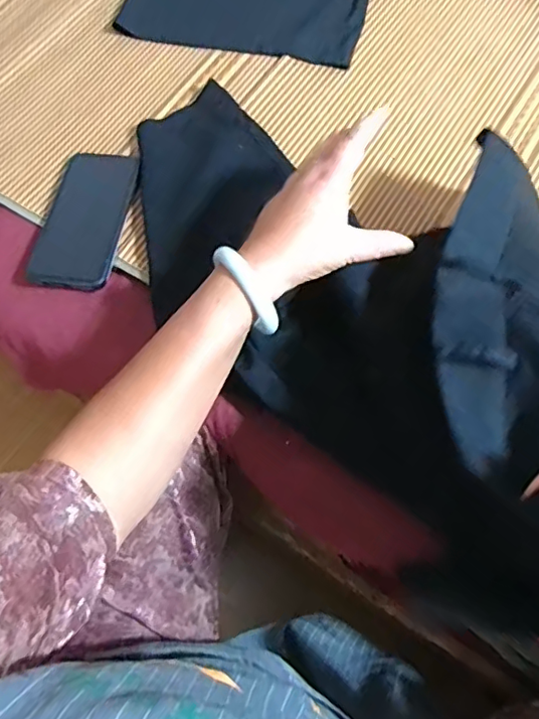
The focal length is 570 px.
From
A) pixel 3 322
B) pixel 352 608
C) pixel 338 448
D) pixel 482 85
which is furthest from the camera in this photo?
pixel 352 608

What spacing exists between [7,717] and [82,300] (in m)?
0.368

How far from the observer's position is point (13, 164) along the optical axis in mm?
611

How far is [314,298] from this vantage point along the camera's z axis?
468 mm

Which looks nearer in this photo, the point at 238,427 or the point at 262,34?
the point at 238,427

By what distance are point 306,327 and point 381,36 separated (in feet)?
1.343

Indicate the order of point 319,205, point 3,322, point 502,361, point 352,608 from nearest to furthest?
point 502,361
point 319,205
point 3,322
point 352,608

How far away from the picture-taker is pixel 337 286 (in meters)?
0.467

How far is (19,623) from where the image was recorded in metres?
0.308

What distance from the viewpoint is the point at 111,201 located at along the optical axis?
569 mm

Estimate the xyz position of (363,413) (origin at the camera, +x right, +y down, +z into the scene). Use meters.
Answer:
(0.078, 0.045, 0.477)

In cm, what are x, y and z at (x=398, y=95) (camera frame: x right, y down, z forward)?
(14.2, -29.1, 63.2)

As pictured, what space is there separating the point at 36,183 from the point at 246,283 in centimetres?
32.2

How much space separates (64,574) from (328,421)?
23.2 cm

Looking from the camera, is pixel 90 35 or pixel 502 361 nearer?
pixel 502 361

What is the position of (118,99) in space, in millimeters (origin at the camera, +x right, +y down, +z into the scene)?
(-171, -294, 649)

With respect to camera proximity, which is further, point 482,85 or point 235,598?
point 235,598

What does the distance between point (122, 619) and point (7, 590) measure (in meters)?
0.174

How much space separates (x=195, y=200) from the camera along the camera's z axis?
22.31 inches

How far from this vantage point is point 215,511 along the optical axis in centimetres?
52.0

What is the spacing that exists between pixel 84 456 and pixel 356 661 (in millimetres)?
396

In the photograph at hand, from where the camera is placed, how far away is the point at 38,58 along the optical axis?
681 millimetres

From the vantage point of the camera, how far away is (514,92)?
63.1 centimetres
